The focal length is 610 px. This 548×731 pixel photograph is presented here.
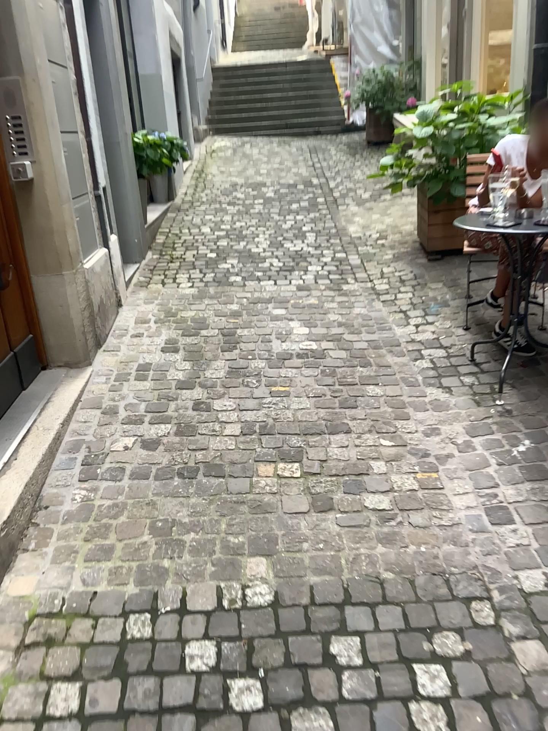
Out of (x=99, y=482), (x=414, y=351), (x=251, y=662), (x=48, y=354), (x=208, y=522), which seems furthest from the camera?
(x=414, y=351)

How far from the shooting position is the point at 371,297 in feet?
12.9

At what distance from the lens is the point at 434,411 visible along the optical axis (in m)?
2.69

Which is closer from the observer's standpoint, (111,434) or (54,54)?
(111,434)

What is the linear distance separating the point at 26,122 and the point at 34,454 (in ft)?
4.94

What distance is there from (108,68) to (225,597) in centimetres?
394

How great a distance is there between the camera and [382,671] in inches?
62.0

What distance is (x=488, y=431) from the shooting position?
8.27ft

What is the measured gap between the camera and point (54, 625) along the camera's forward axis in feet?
5.61

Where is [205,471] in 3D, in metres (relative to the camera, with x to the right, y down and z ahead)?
(-0.26, 0.43, 2.34)

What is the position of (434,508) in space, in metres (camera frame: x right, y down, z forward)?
(0.56, 0.52, 2.13)

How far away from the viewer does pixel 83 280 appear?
3.13 meters

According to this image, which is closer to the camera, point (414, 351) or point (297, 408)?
point (297, 408)

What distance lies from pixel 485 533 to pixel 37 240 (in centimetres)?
228

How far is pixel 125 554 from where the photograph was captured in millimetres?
1950

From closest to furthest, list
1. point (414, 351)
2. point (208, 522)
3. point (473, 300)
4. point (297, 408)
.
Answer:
point (208, 522) < point (297, 408) < point (414, 351) < point (473, 300)

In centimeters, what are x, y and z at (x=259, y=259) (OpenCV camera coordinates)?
(-10, -74, 465)

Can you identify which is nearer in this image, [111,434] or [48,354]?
[111,434]

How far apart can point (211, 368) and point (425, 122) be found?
219cm

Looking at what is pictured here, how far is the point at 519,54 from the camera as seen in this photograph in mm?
4160

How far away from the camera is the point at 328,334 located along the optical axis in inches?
136

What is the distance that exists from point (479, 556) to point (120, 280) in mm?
2930

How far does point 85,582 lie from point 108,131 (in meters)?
3.32
